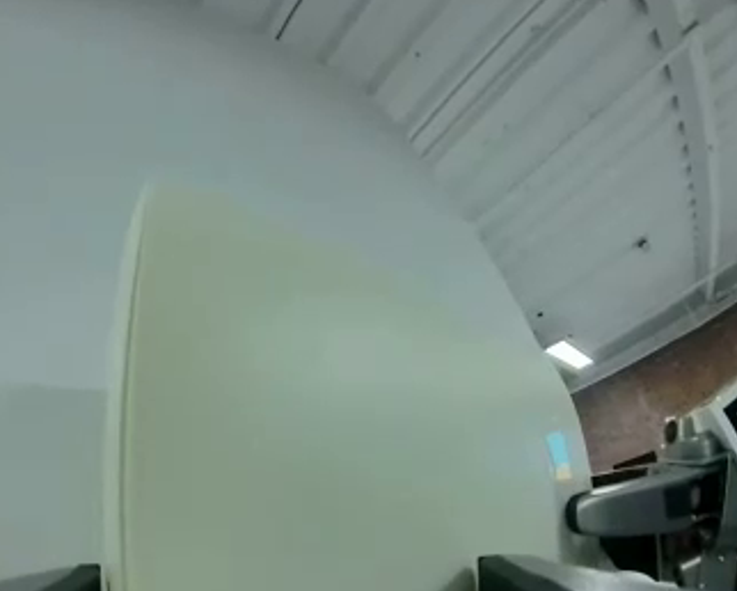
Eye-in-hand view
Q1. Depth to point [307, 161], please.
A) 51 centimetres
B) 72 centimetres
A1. A

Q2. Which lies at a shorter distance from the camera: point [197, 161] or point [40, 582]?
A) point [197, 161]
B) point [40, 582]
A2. B

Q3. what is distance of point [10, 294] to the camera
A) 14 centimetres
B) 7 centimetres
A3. A

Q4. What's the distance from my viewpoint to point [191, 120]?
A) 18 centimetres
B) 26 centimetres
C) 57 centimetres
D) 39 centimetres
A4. D

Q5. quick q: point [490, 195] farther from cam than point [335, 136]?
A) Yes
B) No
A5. A

